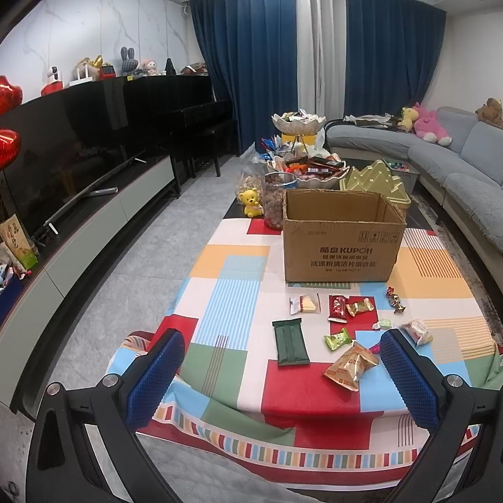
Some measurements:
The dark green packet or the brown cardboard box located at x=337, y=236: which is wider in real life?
brown cardboard box

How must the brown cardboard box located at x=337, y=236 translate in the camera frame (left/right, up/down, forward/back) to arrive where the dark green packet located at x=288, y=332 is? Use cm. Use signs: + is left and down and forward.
(9.0, 17.0, -1.4)

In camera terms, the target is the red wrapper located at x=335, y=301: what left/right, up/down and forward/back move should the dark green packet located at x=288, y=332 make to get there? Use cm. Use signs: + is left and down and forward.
(-9.2, -4.9, 4.0)

